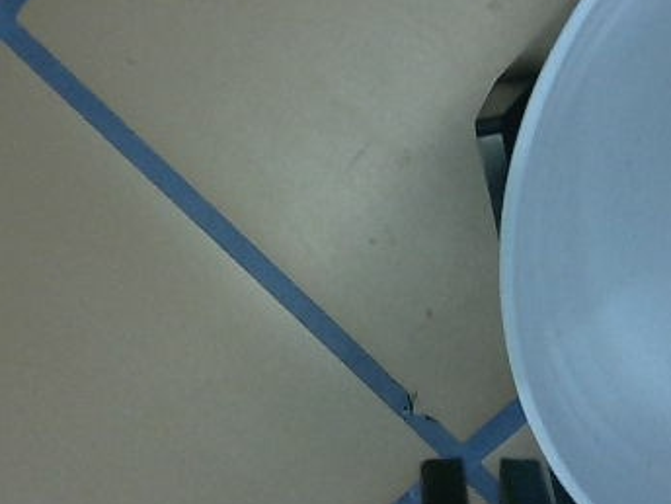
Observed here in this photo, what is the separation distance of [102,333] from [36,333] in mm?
28

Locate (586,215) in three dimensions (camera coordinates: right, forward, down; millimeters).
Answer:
(69, 246, -10)

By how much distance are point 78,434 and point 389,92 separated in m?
0.192

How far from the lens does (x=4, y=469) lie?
1.301 ft

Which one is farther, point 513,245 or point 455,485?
point 513,245

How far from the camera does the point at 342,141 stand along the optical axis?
1.041ft

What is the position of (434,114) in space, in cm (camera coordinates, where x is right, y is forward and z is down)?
(3.4, 30.6, -4.7)

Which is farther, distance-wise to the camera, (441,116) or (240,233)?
(240,233)

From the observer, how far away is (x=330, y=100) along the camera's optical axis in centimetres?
31.4

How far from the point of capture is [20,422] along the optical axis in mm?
387

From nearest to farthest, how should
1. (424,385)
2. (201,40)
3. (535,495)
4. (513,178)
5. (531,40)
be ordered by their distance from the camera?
(535,495) → (513,178) → (531,40) → (201,40) → (424,385)

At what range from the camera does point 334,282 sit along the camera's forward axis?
335 millimetres

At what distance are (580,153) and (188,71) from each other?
15.1 cm

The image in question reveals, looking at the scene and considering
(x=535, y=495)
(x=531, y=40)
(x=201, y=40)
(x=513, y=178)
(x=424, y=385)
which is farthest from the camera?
(x=424, y=385)

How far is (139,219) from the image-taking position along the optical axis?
345 millimetres

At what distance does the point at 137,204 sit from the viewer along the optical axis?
344 mm

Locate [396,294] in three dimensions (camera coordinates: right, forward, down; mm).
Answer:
(22, 331, 15)

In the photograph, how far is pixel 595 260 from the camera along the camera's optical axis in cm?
25.3

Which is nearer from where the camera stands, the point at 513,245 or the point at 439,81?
the point at 513,245

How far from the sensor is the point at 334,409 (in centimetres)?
35.1

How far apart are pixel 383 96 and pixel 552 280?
100 mm

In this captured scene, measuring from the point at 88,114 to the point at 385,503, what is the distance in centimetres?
18.5
